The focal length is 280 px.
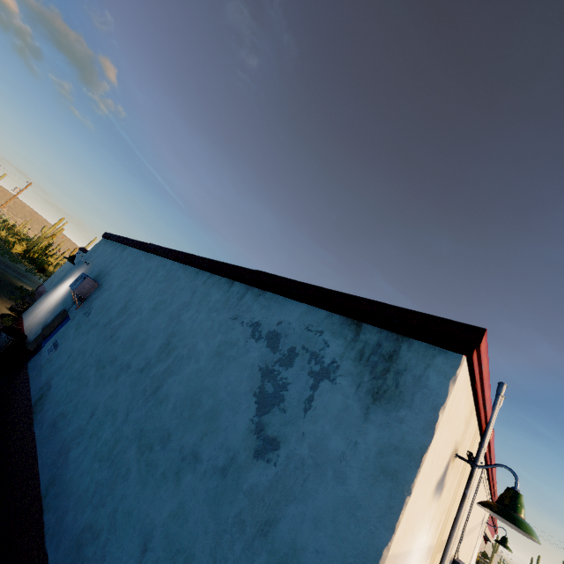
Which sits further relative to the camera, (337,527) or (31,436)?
(31,436)

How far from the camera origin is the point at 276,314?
3.87m

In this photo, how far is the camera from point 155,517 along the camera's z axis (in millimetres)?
2889

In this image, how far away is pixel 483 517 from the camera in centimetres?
753

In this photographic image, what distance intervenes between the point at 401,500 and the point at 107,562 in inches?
119

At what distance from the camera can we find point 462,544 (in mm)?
5094

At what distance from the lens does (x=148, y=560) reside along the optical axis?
266 centimetres

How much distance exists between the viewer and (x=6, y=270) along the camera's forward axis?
2186 centimetres

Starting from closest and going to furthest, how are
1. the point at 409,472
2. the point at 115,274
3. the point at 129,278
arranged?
the point at 409,472, the point at 129,278, the point at 115,274

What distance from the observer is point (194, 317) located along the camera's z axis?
480cm

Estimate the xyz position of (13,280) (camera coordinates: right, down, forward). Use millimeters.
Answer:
(-18124, -89, 19047)

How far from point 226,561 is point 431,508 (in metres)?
1.89

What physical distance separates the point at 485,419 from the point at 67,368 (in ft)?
24.6

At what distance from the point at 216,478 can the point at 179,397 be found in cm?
128

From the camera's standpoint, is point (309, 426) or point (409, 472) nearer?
point (409, 472)

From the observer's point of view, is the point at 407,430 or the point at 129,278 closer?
the point at 407,430

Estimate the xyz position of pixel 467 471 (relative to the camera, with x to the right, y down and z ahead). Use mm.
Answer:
(2498, 2545, 3797)

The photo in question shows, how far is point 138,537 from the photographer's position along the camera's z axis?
2.85 metres

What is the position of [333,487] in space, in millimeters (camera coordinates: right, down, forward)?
(418, 1669, 2287)

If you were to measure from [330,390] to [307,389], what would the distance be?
0.80ft

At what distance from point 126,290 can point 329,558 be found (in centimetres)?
680

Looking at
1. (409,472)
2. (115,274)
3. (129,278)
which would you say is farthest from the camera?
(115,274)

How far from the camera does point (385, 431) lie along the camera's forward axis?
2.35 metres
